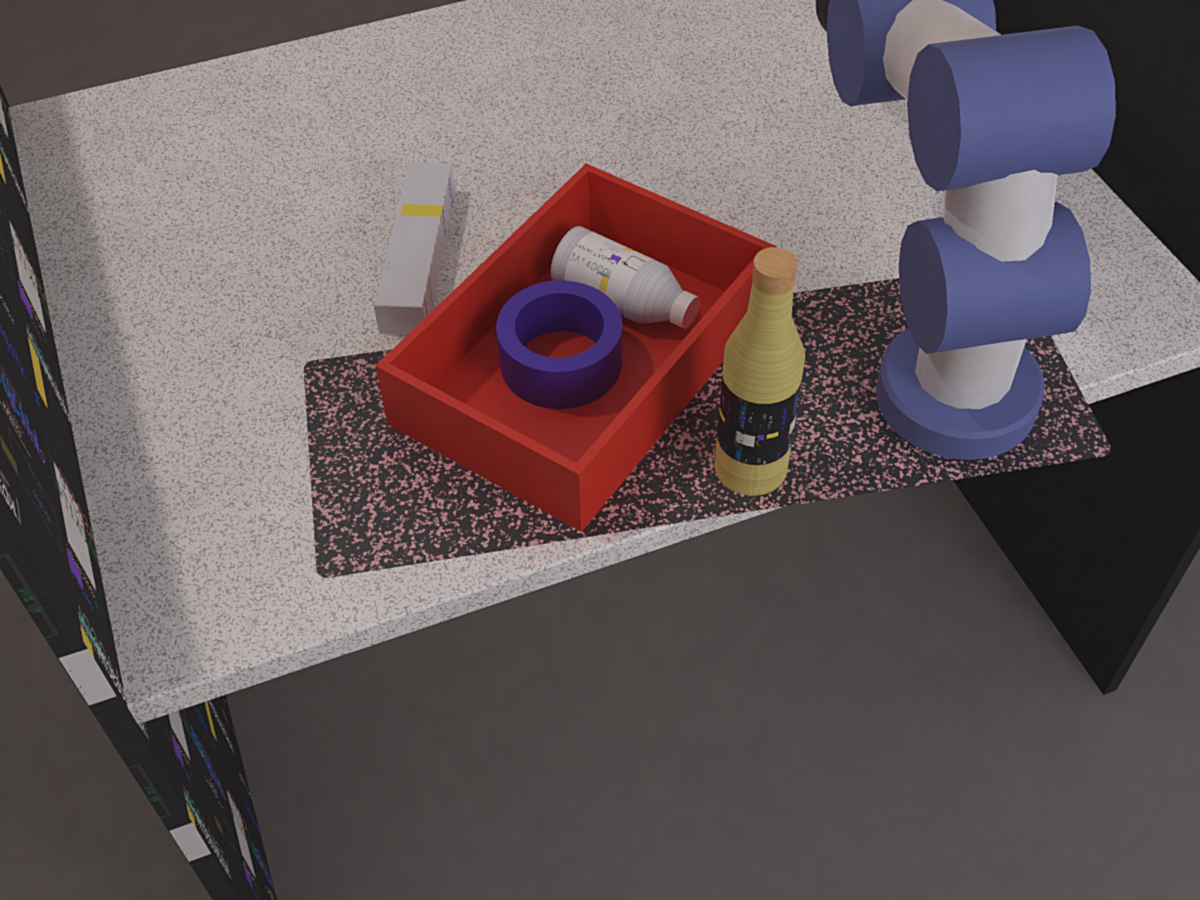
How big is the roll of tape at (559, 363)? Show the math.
Real size ≈ 11.6 cm
Opposite edges: (559, 281), (559, 408)
Size in the image = 408 − 281 = 127 px
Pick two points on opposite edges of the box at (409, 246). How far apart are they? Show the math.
Real size ≈ 5.1 cm
Opposite edges: (388, 242), (442, 253)
Size in the image = √((442 − 388)² + (253 − 242)²) = 55 px
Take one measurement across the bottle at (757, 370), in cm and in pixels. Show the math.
Real size ≈ 5.8 cm
Opposite edges: (723, 365), (801, 377)
Size in the image = √((801 − 723)² + (377 − 365)²) = 79 px
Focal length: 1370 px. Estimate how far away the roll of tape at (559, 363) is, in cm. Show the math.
Depth = focal length × real size ÷ size in the image = 1370 × 11.6 ÷ 127 = 125.1 cm
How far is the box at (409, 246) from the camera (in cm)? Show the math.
Depth = focal length × real size ÷ size in the image = 1370 × 5.1 ÷ 55 = 127.0 cm
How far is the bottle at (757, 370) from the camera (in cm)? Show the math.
Depth = focal length × real size ÷ size in the image = 1370 × 5.8 ÷ 79 = 100.6 cm
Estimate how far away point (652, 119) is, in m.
1.413
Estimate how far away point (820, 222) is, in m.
1.313
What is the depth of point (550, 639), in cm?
183.6
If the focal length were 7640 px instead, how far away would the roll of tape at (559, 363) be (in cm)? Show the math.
Depth = focal length × real size ÷ size in the image = 7640 × 11.6 ÷ 127 = 697.8 cm
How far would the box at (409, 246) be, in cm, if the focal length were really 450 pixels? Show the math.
Depth = focal length × real size ÷ size in the image = 450 × 5.1 ÷ 55 = 41.7 cm
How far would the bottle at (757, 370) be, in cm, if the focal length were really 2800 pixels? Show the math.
Depth = focal length × real size ÷ size in the image = 2800 × 5.8 ÷ 79 = 205.6 cm
